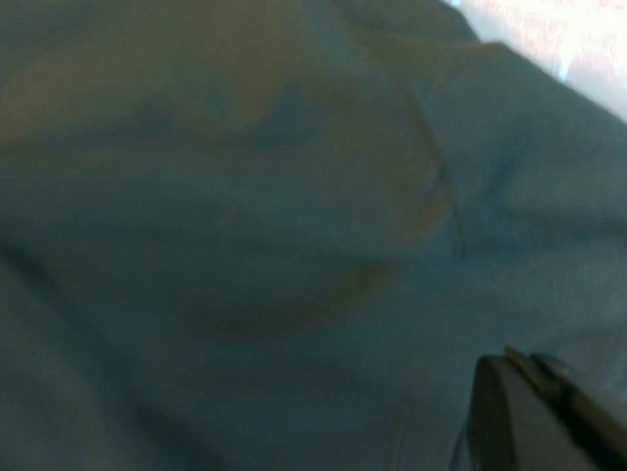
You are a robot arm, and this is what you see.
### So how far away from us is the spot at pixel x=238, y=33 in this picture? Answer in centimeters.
23.2 centimetres

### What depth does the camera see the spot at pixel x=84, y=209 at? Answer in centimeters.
24.2 centimetres

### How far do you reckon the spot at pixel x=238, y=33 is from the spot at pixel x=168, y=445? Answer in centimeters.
17.4 centimetres

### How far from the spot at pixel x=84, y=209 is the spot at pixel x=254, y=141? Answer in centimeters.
7.5 centimetres

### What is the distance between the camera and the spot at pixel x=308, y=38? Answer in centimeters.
23.2 centimetres

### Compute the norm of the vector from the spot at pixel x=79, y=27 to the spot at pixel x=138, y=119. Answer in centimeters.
4.1 centimetres

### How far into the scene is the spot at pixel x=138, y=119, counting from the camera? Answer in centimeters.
23.7 centimetres

